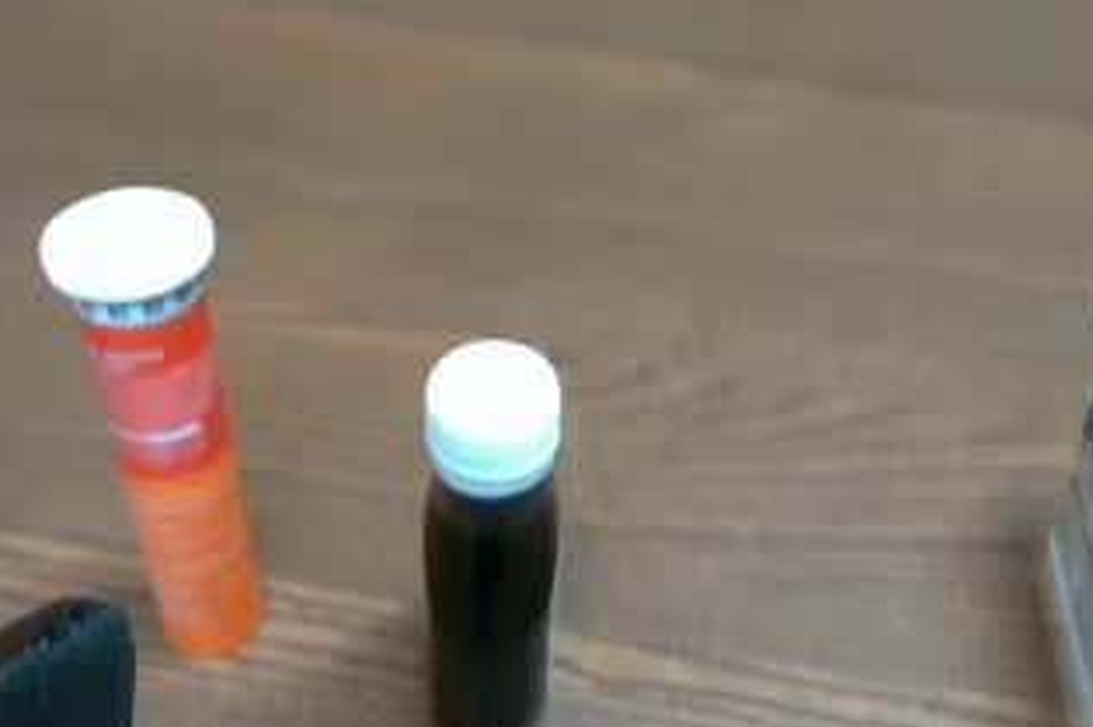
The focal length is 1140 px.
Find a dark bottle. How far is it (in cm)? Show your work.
Pixel: (492, 387)
Endpoints: (426, 549), (555, 549)
Span in the image = 555 - 426 = 129 px
Physical span ~ 2.9 cm
Depth = focal length * physical span / span in the image = 1140 * 2.9 / 129 = 25.6 cm
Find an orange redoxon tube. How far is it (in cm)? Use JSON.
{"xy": [127, 245], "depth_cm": 23.7}
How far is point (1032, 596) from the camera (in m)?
0.358
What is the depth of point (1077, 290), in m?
0.496
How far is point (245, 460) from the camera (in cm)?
36.9
